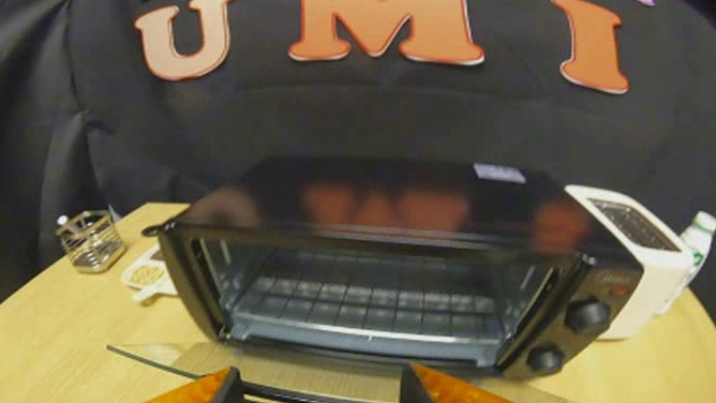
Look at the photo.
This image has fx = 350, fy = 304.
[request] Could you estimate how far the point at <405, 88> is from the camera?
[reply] Depth: 56.0 centimeters.
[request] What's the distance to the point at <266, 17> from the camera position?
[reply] 53.1 centimeters.
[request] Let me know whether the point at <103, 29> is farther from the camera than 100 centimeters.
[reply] No
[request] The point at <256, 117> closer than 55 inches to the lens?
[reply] Yes
